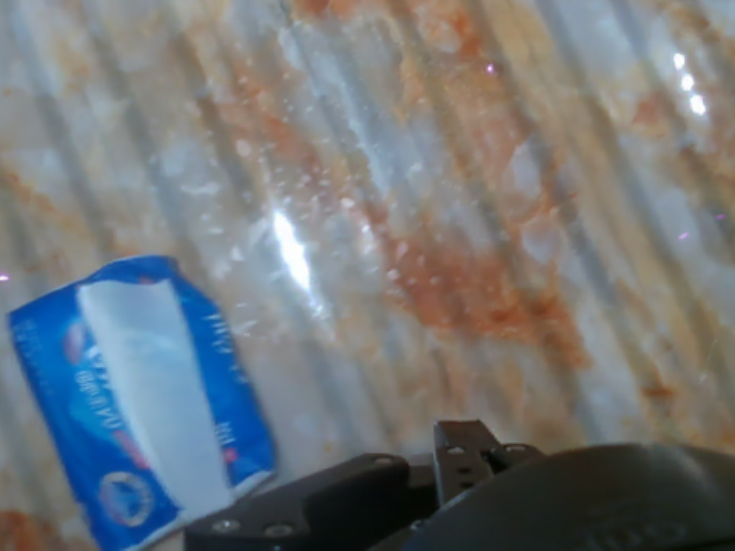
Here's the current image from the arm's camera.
Looking at this photo, what's the depth of pixel <633, 404>? Tell me briefly.
Answer:
Around 43.1 cm.
Length of the straight line joining pixel <329, 406> and pixel <201, 104>? Tell me briefly.
Answer:
About 20.3 cm.
What is the distance between the camera and pixel <207, 489>? Answer in a sentence.
Answer:
It's about 34.3 cm away.
Along the viewing direction, how far away is pixel <732, 290>? Tell me briefly.
Answer:
Approximately 44.4 cm.
What's the range from the camera to pixel <702, 236>? Answer in a sentence.
Answer:
I'd estimate 44.6 cm.
camera to pixel <124, 141> distance pls
Answer in a sentence.
Answer:
It's about 42.5 cm away.
i need the depth for pixel <329, 406>
Tell me briefly.
Answer:
41.7 cm from the camera.
What's the camera depth reading for pixel <201, 104>? Answer in a sentence.
Answer:
I'd say 43.1 cm.
